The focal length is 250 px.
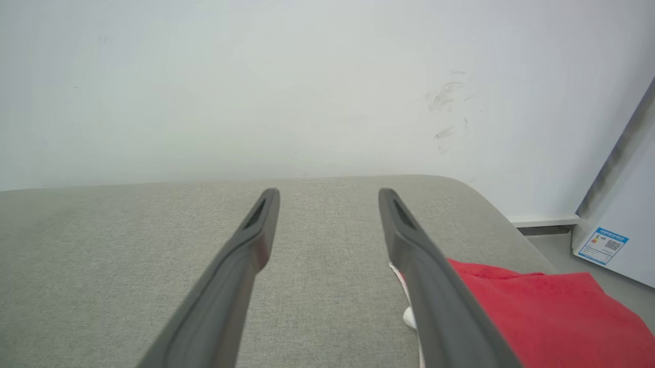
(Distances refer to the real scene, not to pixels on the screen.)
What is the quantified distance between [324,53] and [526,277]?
50.7 cm

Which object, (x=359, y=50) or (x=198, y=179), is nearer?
(x=359, y=50)

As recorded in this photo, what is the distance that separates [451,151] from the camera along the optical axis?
25.40 inches

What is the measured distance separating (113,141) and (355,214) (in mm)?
637

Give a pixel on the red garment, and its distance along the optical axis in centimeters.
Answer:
[537, 306], 21.4 centimeters

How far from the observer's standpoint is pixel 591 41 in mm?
522

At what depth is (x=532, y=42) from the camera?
1.718 feet

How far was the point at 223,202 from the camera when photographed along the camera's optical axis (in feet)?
1.314

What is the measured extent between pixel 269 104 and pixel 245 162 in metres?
0.166

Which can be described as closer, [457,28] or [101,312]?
[101,312]

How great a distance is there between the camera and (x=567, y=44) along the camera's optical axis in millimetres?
525

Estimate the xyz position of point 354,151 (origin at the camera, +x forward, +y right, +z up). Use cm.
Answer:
(63.7, 7.3, 7.4)

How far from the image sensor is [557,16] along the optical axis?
499 mm

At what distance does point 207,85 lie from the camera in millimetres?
549

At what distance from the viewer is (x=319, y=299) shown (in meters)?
0.252

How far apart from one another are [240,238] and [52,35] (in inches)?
29.71

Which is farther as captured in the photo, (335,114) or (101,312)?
(335,114)

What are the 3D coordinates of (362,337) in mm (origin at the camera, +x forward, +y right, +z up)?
(223, 33, -142)
